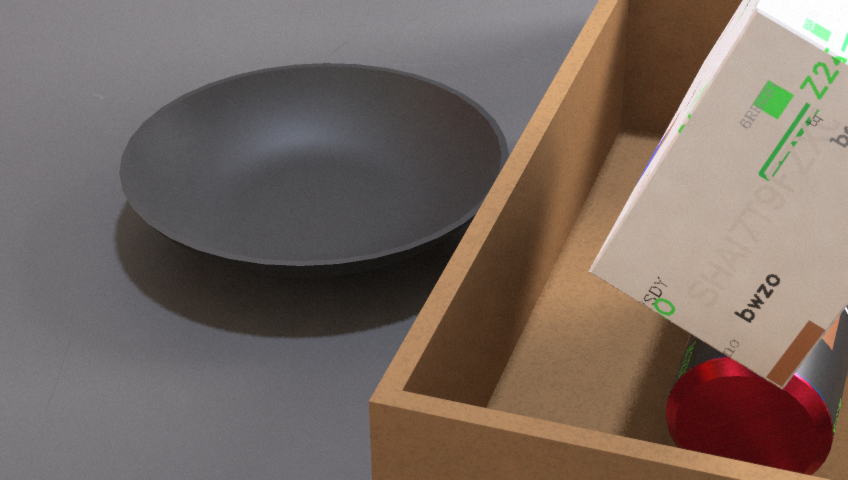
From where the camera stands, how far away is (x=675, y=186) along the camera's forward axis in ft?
1.55

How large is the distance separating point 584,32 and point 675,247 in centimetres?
20.2

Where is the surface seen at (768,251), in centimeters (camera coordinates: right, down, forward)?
(9.6, 0.3, 47.1)

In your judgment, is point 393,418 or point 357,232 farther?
point 357,232

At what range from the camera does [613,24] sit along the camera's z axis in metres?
0.69

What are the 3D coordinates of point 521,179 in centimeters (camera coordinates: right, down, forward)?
(3.3, -2.1, 57.8)

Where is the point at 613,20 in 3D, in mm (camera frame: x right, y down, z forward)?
(77, -89, 685)

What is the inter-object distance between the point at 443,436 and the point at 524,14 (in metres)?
0.41

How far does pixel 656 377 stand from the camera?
1.964ft

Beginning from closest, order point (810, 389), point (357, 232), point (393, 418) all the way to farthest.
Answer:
point (393, 418)
point (810, 389)
point (357, 232)

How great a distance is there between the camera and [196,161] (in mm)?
708

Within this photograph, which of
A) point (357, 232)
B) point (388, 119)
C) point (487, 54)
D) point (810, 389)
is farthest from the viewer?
point (487, 54)

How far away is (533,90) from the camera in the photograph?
779mm

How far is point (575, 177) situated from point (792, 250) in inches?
8.06

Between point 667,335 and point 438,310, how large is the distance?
13.7cm

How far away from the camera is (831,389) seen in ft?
1.74

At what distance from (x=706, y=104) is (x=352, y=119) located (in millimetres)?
298

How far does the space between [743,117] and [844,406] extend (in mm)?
169

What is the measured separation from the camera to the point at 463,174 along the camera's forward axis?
69.3 centimetres

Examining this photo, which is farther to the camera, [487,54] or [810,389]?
[487,54]

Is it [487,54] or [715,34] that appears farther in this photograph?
[487,54]

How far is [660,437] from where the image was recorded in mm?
572

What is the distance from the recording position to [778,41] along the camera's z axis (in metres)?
0.44
